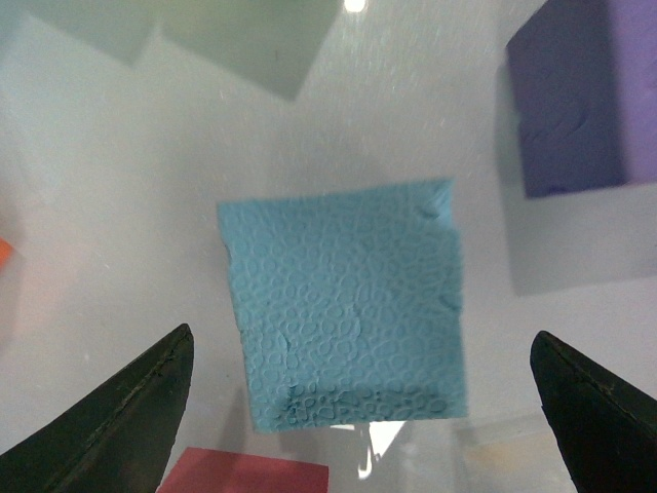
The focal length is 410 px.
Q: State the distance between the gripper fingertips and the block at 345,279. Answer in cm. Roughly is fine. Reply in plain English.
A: The distance separating the block at 345,279 from the fingertips is 2 cm.
